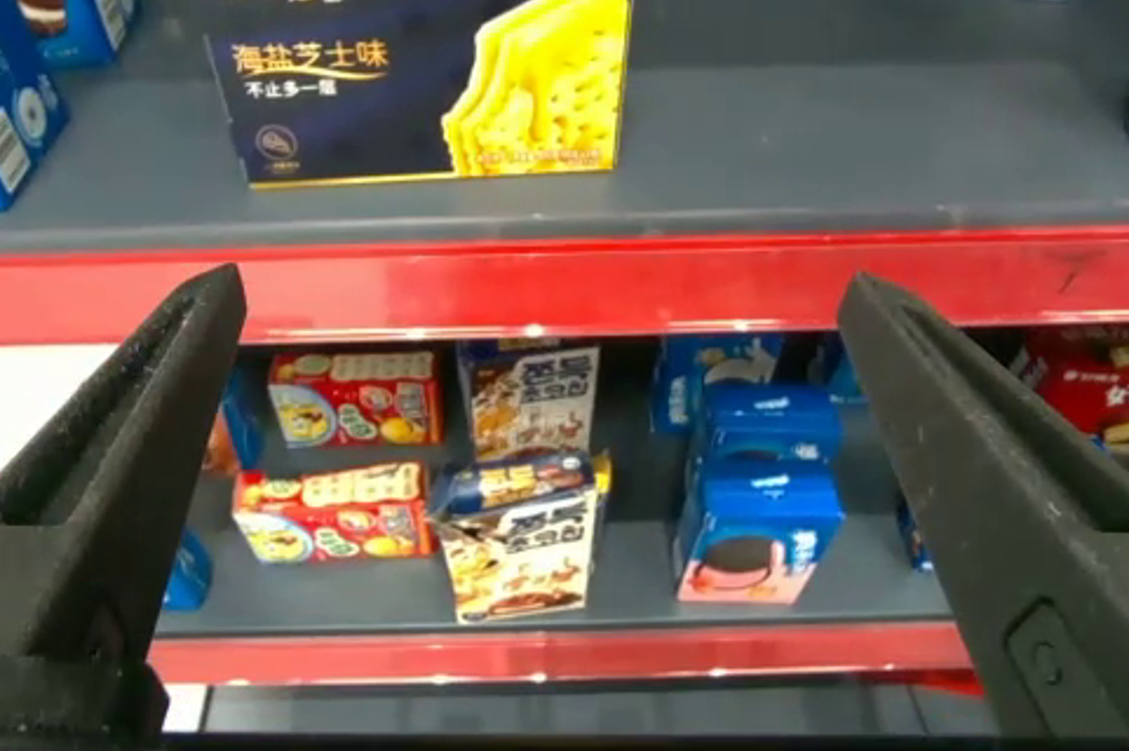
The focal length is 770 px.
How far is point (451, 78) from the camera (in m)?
0.293
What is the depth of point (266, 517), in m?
0.577
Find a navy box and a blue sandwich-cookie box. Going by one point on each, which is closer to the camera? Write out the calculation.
Navy box: at (416, 26), depth ≈ 27.9 cm
Blue sandwich-cookie box: at (759, 519), depth ≈ 54.5 cm
Compare the depths: 27.9 < 54.5
Closer to the camera: navy box
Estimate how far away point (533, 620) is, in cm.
59.9
